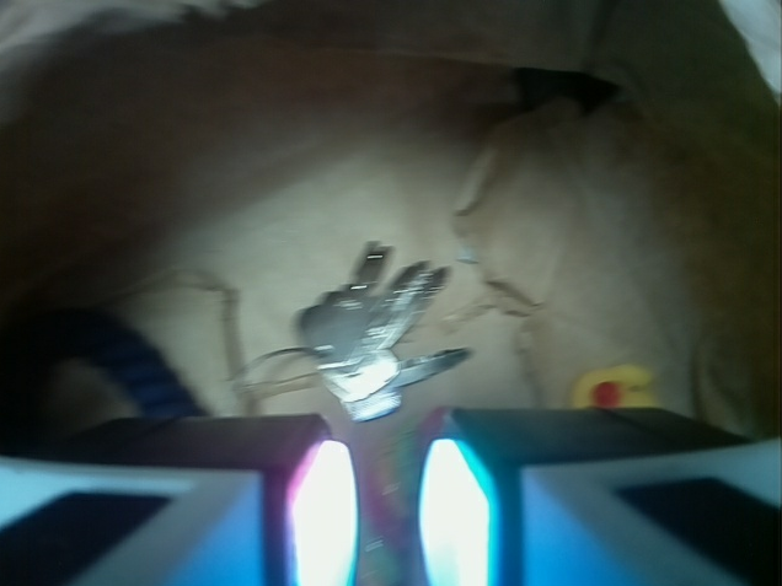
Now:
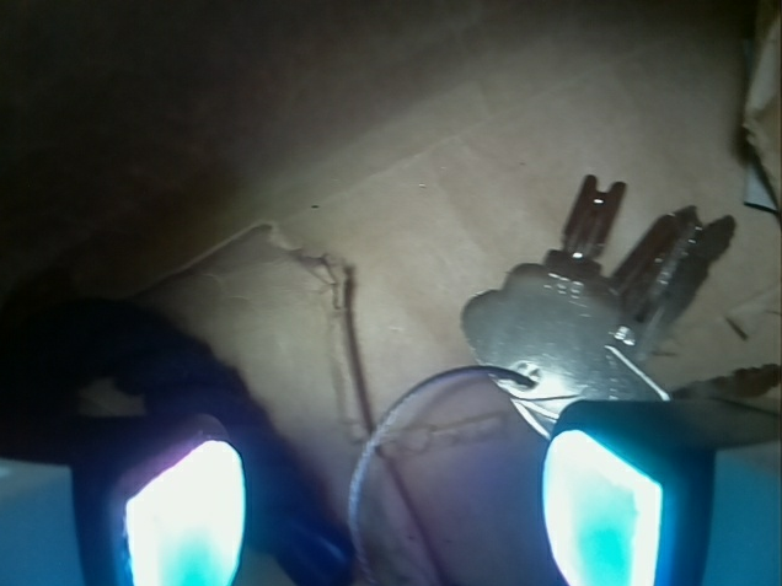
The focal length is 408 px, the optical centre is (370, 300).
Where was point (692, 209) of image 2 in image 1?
[422, 263]
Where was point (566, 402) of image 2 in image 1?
[351, 367]
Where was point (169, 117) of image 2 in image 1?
[119, 197]
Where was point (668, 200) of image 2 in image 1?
[415, 256]
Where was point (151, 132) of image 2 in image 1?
[108, 205]
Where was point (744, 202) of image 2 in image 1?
[456, 259]
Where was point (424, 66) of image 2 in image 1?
[281, 169]
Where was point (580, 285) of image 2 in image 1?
[360, 304]
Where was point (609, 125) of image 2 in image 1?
[387, 211]
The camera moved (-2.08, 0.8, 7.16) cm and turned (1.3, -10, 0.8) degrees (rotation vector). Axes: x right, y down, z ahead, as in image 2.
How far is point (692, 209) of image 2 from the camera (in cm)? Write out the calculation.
Match in image 1: (422, 263)
Lens distortion: too large to triangulate
Depth ≈ 8.6 cm
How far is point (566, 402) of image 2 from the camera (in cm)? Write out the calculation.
Match in image 1: (351, 367)
Lens distortion: small
Without the rotation = (351, 367) rotated by (-1.3, 10, -0.8) degrees = (424, 377)
Disparity in x = 424 − 566 = -142 px
Pixels from centre = 424 − 370 = 54 px
Depth = (focal length × move right − pixels from centre × move ahead) / disparity = (408 × (-2.08) − 54 × 7.16) / (-142) = (-848.64 − 386.64) / (-142) = -1235.28 / (-142) = 8.7 cm
